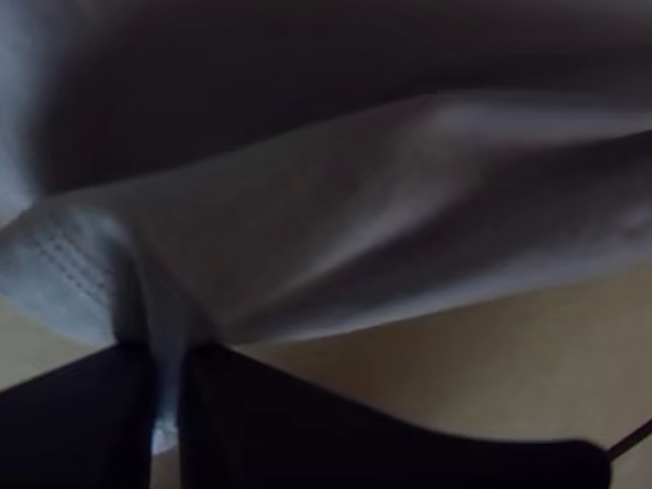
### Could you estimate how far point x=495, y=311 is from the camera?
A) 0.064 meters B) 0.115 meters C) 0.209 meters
C) 0.209 meters

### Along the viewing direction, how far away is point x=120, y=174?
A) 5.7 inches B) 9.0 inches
A) 5.7 inches

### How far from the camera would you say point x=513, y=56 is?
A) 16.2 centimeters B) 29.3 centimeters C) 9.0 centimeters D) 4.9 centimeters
A) 16.2 centimeters

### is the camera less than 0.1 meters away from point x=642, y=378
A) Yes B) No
B) No

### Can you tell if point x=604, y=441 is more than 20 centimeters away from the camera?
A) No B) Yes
B) Yes

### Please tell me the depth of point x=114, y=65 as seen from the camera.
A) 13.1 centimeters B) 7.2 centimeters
A) 13.1 centimeters

